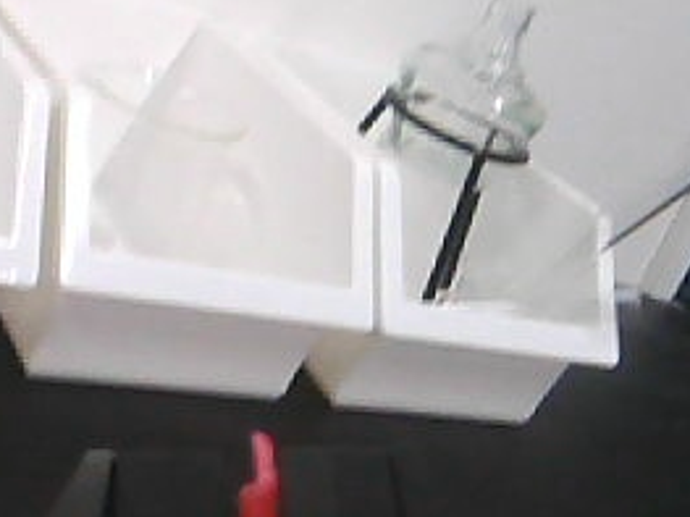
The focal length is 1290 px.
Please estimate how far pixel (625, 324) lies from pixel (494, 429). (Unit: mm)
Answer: Somewhere around 284 mm.
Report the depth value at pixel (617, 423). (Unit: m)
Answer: Depth: 0.735 m.
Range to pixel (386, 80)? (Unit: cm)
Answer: The depth is 78.6 cm.
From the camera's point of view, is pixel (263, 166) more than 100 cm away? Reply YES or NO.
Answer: NO.
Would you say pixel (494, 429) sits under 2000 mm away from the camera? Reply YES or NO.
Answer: YES.
